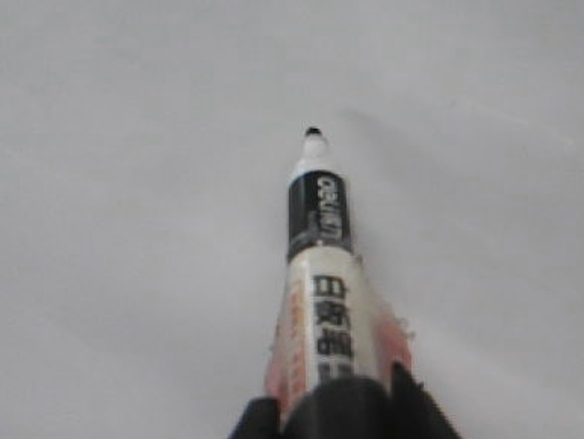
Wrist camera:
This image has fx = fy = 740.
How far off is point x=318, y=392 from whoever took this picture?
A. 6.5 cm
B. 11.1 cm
B.
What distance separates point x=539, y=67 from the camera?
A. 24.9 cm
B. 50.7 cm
A.
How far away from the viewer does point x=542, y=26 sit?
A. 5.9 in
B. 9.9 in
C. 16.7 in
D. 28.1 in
B.
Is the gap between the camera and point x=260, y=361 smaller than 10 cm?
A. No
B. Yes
A.
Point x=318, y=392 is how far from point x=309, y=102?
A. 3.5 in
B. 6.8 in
B.
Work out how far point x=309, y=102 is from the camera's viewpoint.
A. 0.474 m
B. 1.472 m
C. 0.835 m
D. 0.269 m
D.
